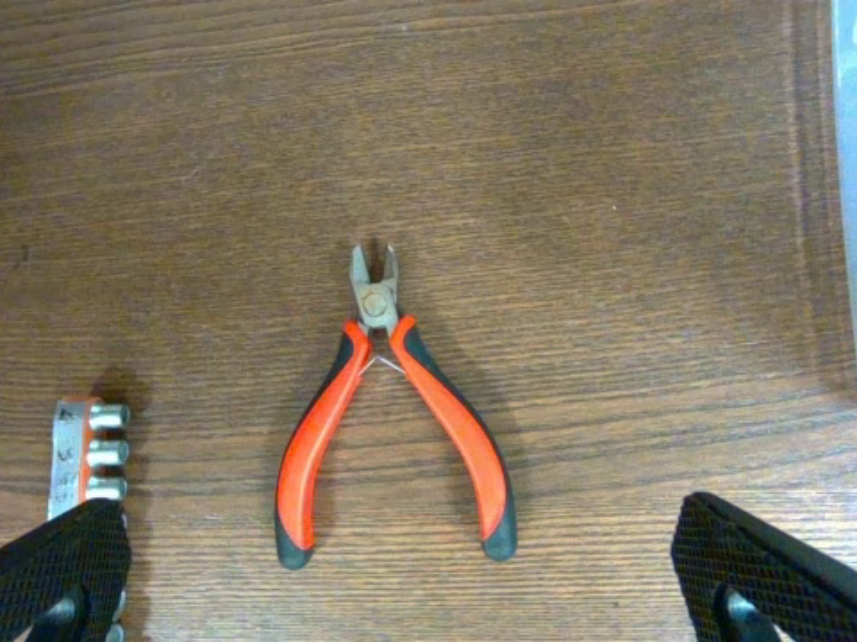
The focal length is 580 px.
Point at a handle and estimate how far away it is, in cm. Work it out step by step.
Position in the image: (465, 427)
Edge pixels: (408, 316), (514, 552)
Span in the image = √((514 - 408)² + (552 - 316)²) = 259 px
True span ≈ 8.0 cm
Distance = focal length · true span / span in the image = 580 · 8.0 / 259 = 17.9 cm
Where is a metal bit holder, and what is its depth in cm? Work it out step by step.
Position in the image: (91, 446)
Edge pixels: (52, 458), (125, 461)
Span in the image = √((125 - 52)² + (461 - 458)²) = 73 px
True span ≈ 2.3 cm
Distance = focal length · true span / span in the image = 580 · 2.3 / 73 = 18.3 cm
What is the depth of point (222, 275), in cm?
21.3
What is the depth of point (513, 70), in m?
0.209
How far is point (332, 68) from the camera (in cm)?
21.9
